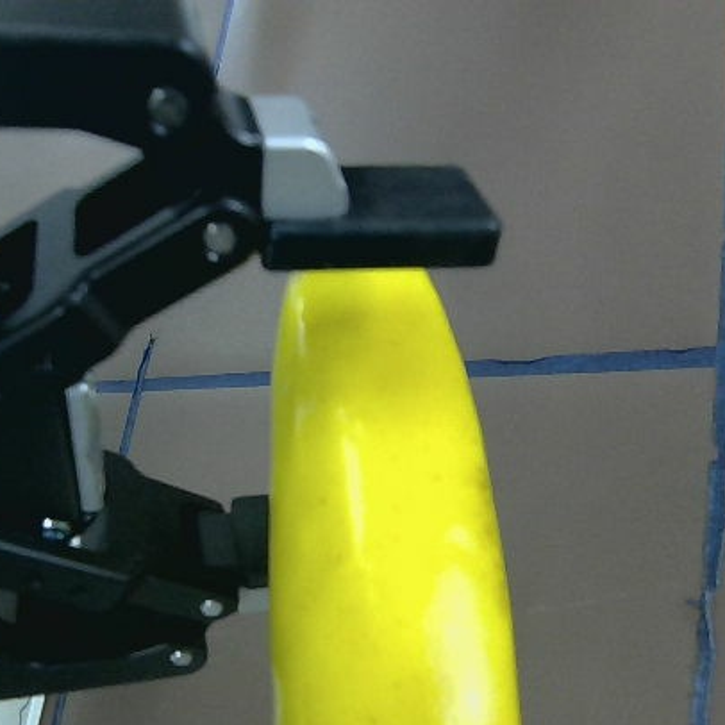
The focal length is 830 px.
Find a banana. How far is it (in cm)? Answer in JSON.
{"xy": [390, 602], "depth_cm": 11.6}
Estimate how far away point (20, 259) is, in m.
0.132
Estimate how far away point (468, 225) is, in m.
0.119
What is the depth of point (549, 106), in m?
0.460
